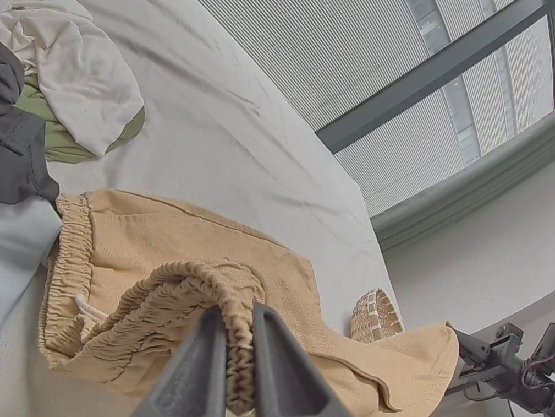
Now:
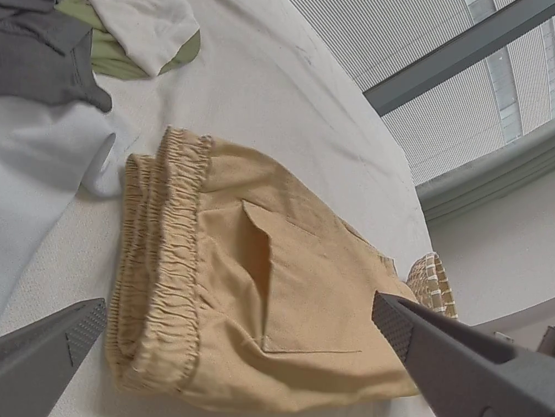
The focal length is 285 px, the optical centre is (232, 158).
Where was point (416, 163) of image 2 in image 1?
[375, 192]
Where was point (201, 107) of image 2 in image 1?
[143, 180]
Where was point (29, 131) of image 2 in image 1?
out of view
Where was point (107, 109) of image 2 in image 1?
[58, 202]
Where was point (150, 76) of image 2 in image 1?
[97, 156]
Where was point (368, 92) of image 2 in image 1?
[326, 129]
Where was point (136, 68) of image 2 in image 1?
[84, 151]
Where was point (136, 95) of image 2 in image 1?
[84, 176]
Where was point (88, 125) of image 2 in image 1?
[44, 218]
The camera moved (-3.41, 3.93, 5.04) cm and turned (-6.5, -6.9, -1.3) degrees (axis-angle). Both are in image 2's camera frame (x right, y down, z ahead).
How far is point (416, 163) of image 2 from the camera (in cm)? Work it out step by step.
Same point in image 1: (375, 192)
Lens distortion: too large to triangulate
Depth by eye ≈ 149.9 cm
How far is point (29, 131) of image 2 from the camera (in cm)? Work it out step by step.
Same point in image 1: out of view, so can't triangulate
Depth by eye ≈ 13.6 cm
